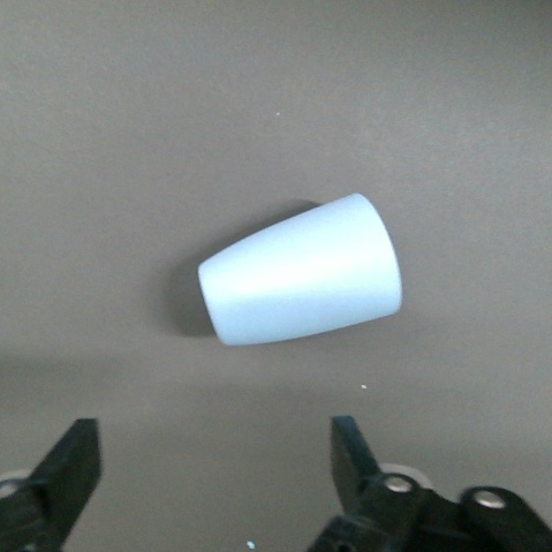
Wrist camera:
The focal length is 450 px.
In reality, the cup at pixel x=302, y=272 is 7 cm wide.
The length of the cup at pixel x=302, y=272 is about 11 cm.
From the look of it, the cup at pixel x=302, y=272 is 24 cm from the camera.
